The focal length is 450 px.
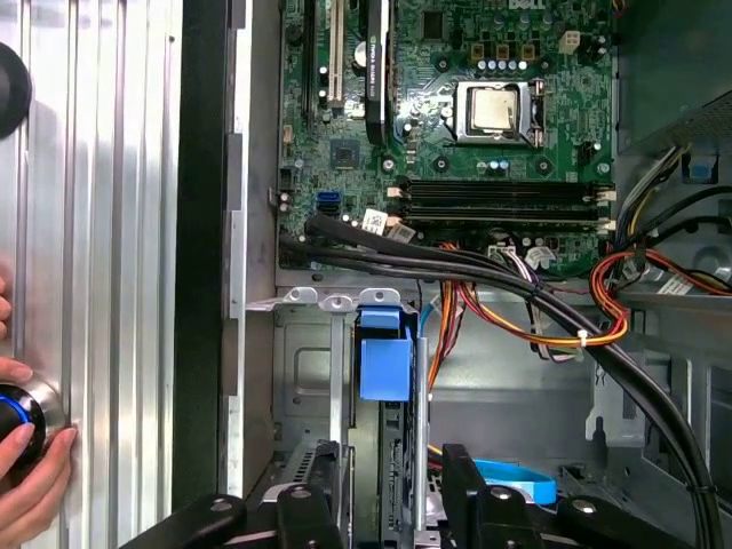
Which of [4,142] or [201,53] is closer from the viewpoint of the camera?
[201,53]

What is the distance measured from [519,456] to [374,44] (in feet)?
1.008

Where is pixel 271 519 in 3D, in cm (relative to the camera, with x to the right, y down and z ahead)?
(-2.1, 5.4, 10.2)

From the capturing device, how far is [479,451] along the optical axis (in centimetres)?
34.5

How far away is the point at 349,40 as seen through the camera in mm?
333

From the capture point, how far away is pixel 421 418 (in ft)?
0.664

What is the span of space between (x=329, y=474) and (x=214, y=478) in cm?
8.1

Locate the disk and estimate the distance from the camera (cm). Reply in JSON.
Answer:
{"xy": [384, 363], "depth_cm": 19.3}

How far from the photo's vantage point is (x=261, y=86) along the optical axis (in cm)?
29.2

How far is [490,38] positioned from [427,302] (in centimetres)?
20.6

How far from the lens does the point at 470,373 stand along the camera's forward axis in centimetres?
34.7

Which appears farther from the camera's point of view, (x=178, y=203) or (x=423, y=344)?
(x=423, y=344)

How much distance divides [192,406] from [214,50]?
0.468 ft

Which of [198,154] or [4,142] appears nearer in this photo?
[198,154]

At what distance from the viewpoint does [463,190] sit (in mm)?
324

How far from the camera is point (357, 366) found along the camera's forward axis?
198 millimetres

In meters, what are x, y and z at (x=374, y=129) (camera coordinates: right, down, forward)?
(0.005, -0.094, 0.282)

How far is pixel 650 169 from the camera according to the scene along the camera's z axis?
33.6 cm
